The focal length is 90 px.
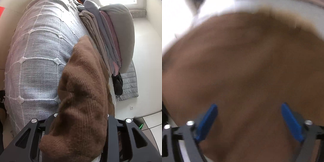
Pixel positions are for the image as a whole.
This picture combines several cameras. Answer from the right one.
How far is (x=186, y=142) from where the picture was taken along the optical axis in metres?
0.045

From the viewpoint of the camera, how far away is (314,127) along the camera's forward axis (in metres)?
0.054

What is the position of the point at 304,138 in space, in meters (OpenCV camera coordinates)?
(0.045, 0.044, 0.046)

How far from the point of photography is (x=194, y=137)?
2.08 inches

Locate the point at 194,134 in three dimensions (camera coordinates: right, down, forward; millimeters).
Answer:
(-40, 43, 58)

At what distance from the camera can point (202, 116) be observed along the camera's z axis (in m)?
0.081

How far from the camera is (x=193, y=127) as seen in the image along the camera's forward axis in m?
0.065

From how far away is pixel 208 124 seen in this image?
0.264 ft

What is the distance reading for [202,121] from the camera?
0.073 metres

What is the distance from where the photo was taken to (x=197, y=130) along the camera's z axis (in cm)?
6.3
